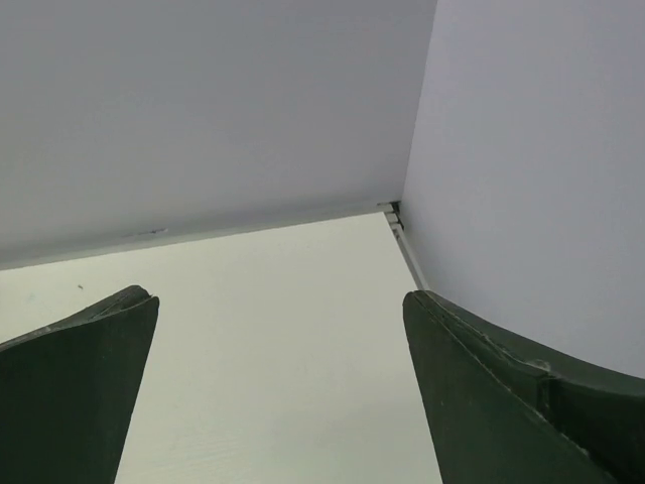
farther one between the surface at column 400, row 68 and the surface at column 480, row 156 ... the surface at column 400, row 68
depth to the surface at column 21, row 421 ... 6.8 centimetres
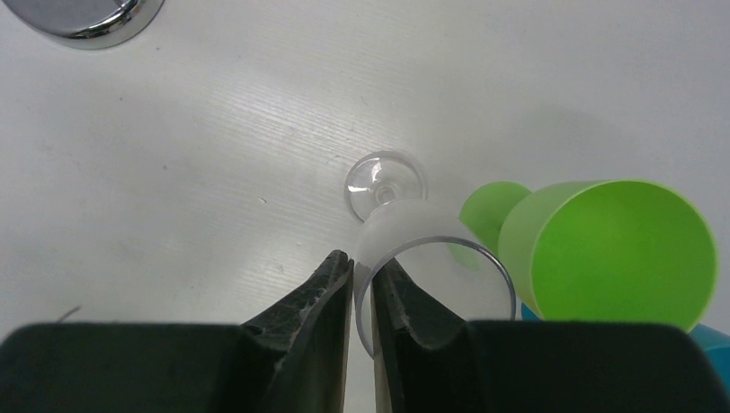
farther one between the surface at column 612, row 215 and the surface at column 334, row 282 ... the surface at column 612, row 215
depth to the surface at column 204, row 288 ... 34.8 centimetres
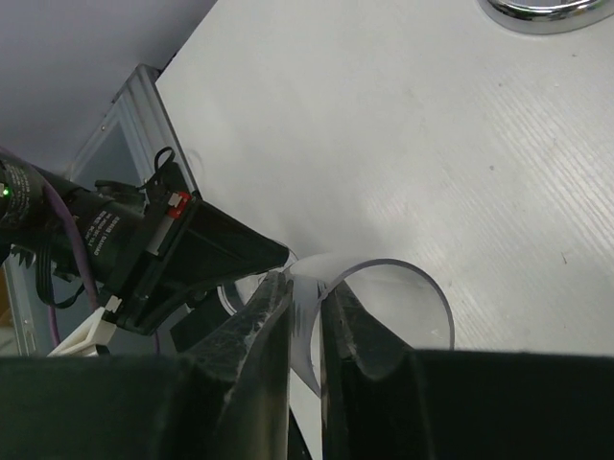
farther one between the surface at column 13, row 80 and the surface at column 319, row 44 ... the surface at column 13, row 80
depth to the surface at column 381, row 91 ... 40.5 centimetres
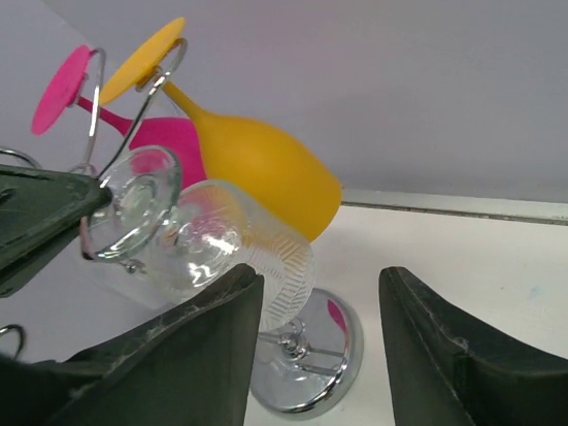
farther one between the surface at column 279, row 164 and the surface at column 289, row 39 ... the surface at column 289, row 39
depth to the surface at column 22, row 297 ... 54.3 centimetres
